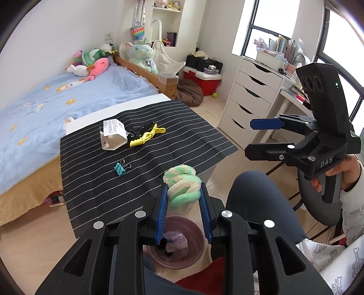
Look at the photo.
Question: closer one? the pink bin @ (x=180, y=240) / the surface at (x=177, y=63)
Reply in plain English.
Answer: Pretty sure it's the pink bin @ (x=180, y=240).

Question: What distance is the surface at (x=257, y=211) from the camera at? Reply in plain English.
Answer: It's 26.0 cm away.

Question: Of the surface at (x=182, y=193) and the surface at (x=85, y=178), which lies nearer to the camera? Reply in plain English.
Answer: I'd say the surface at (x=182, y=193).

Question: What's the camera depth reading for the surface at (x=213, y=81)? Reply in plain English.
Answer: I'd say 151.9 cm.

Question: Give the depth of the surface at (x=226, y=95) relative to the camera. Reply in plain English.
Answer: 163.0 cm from the camera.

